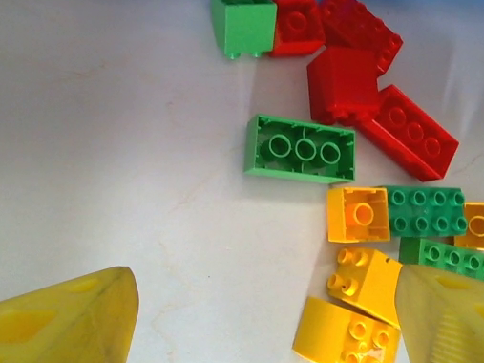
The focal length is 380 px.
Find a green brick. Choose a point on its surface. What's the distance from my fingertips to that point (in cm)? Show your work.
Where the fingertips would meet: at (266, 285), depth ≈ 9.4 cm
Green brick: at (285, 148), depth ≈ 21.4 cm
Ahead = object depth - fingertip depth = 21.4 - 9.4 = 12.0 cm
Right of the fingertips ≈ 1.3 cm
Down from the fingertips ≈ -3.3 cm
Straight-line distance = √(ahead² + right² + down²) = √(12.0² + 1.3² + (-3.3)²) = 12.5 cm
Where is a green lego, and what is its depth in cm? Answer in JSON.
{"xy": [243, 16], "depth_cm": 21.4}
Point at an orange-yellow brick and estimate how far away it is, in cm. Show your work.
Location: (341, 339)
Opposite edges: (299, 324), (393, 359)
Span in pixels = √((393 - 299)² + (359 - 324)²) = 100 px
Physical span ≈ 5.6 cm
Distance = focal length × physical span / span in pixels = 380 × 5.6 / 100 = 21.3 cm
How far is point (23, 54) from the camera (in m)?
0.197
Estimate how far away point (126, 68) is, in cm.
21.3
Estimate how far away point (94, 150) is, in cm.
19.9
